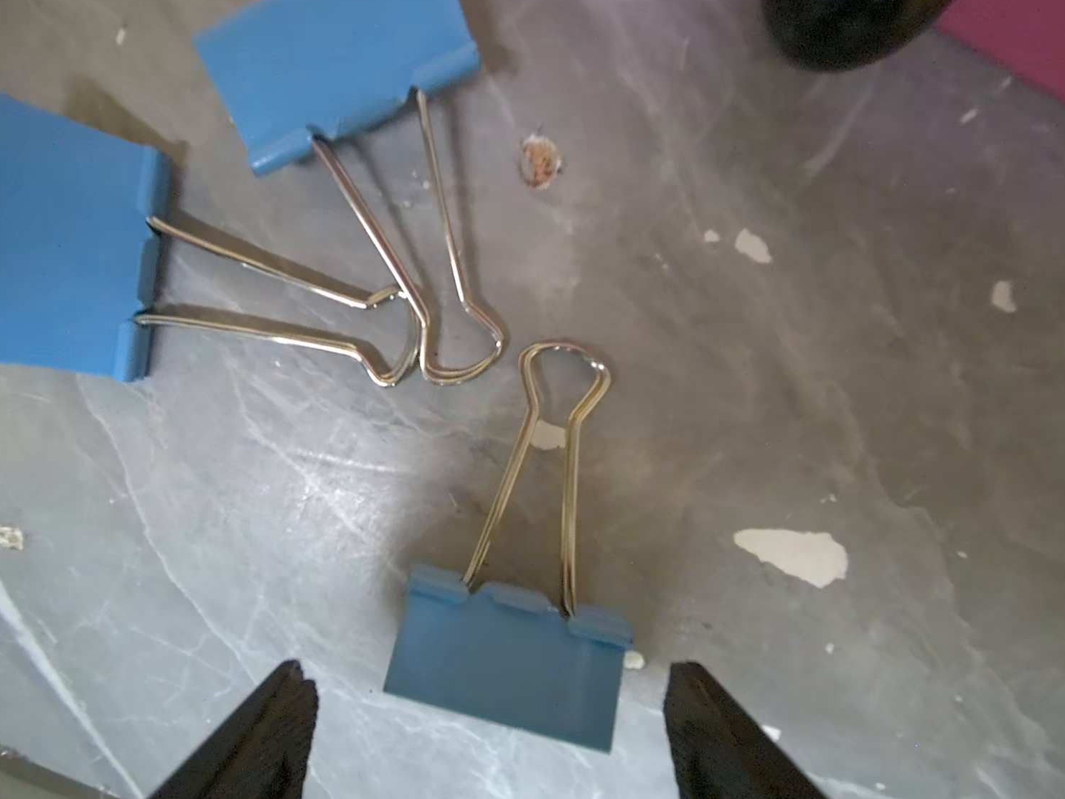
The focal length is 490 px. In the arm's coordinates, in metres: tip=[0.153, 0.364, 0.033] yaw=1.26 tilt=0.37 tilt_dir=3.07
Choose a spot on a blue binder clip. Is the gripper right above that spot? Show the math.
Blue binder clip: at (492, 658)
Where the gripper would land: (487, 650)
Gap right in the picture ~ 0.001 m
Gap up in the picture ~ -0.002 m
Picture right, in the arm's axes = (cos(yaw), sin(yaw)) = (cos(1.26), sin(1.26)) = (0.306, 0.952)
Picture up, in the arm's axes = (-sin(yaw), cos(yaw)) = (-0.952, 0.306)
Move = gap right * picture right + gap up * picture up = 0.001 * (0.306, 0.952) + (-0.002) * (-0.952, 0.306) = (0.002, 0.000) m
New position = tip + move = (0.153, 0.364) + (0.002, 0.000) = (0.155, 0.364) m
Length of the move = sqrt(0.002**2 + 0.000**2) = 0.002 m
Lined up (within 0.02 m)? 0.002 < 0.02, so yes
